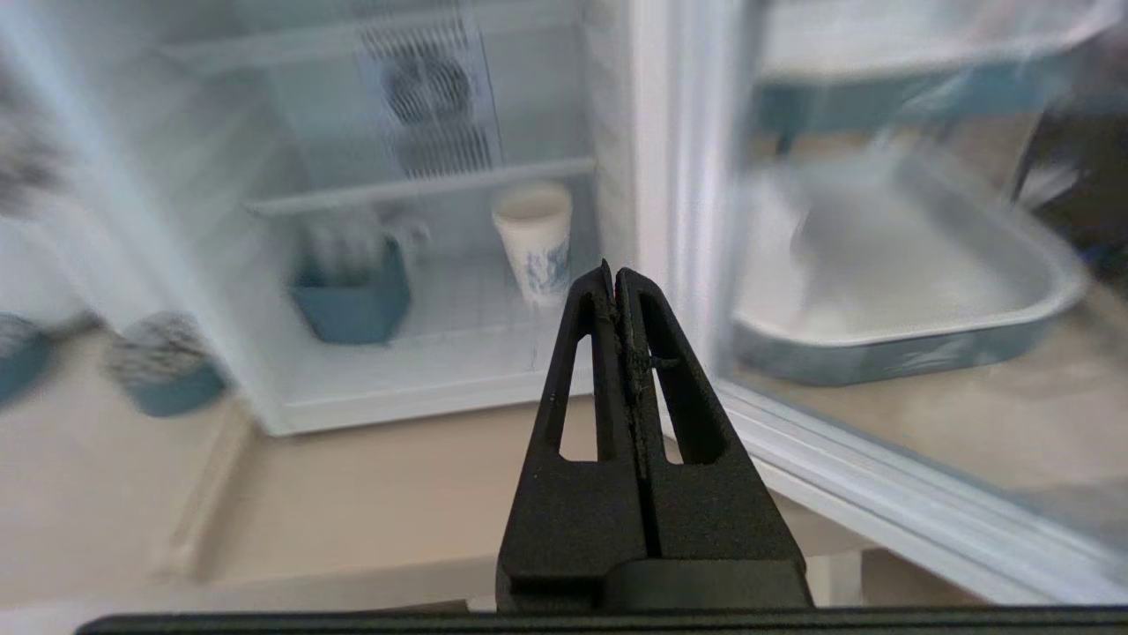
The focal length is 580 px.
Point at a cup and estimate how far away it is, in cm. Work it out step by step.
Pixel: (535, 241)
Edges: (502, 243), (569, 243)
Span in pixels = 569 - 502 = 67 px
Physical span ≈ 6.3 cm
Distance = focal length * physical span / span in pixels = 580 * 6.3 / 67 = 54.5 cm
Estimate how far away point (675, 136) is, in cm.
33.1
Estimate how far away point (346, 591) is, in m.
0.477
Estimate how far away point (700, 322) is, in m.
0.410
